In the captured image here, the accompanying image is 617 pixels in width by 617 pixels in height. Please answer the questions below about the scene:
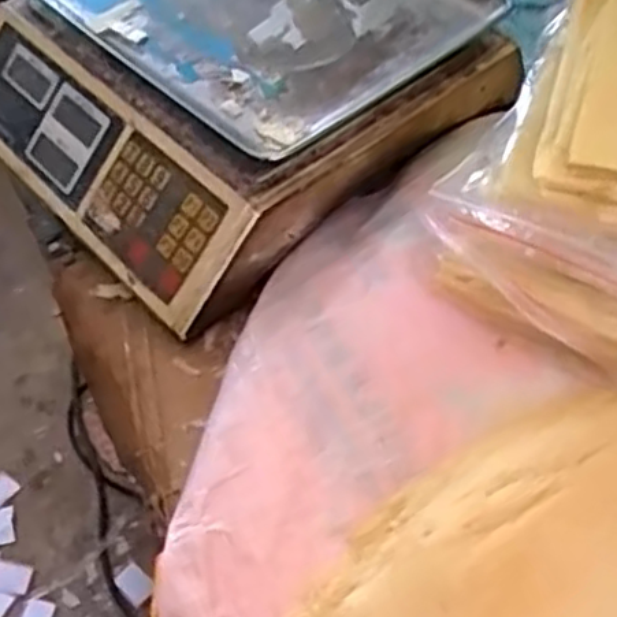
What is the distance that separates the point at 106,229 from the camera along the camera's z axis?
0.61 m

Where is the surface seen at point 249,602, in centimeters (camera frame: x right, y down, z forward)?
(-2.9, 14.2, 42.1)

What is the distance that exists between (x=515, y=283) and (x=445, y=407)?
0.278ft

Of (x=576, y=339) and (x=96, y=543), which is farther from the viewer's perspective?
(x=96, y=543)

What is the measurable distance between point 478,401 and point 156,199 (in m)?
0.25

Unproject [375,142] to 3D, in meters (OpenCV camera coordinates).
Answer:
(0.045, -0.112, 0.597)

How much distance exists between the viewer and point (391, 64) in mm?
602

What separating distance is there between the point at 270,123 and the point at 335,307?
0.13 metres

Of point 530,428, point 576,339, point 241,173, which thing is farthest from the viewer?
point 241,173

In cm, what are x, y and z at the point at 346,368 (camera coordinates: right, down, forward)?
(2.2, 3.5, 50.7)

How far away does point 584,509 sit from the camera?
0.42 m

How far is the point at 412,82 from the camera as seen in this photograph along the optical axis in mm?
601

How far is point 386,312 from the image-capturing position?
1.740ft

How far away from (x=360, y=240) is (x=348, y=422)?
0.468 feet

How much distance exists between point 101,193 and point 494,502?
357mm

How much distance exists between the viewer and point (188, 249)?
0.58 m

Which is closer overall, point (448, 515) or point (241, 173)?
point (448, 515)

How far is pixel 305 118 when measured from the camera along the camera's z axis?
1.861ft

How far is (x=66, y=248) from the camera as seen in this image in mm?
707

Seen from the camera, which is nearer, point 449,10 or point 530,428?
point 530,428

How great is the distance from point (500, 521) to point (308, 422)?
0.12m

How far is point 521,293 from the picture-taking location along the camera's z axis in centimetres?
51.6

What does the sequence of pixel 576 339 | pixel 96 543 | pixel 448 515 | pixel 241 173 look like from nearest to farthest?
1. pixel 448 515
2. pixel 576 339
3. pixel 241 173
4. pixel 96 543
